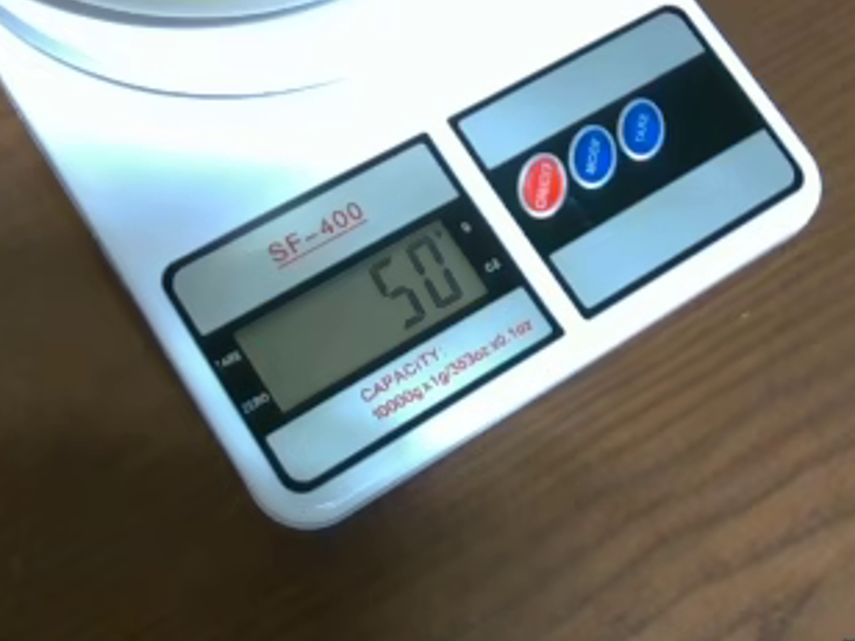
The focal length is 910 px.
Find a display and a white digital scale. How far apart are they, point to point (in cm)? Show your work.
Display: at (412, 284), depth: about 19.1 cm
White digital scale: at (417, 178), depth: about 19.7 cm
Offset in the image plane: about 2.4 cm
Depth offset = 19.7 - 19.1 = 0.6 cm
Straight-line distance = sqrt(offset in the image plane^2 + depth offset^2) = sqrt(2.4^2 + 0.6^2) = 2.5 cm
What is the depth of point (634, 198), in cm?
20.2
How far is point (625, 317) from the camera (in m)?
0.195
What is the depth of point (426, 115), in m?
0.201
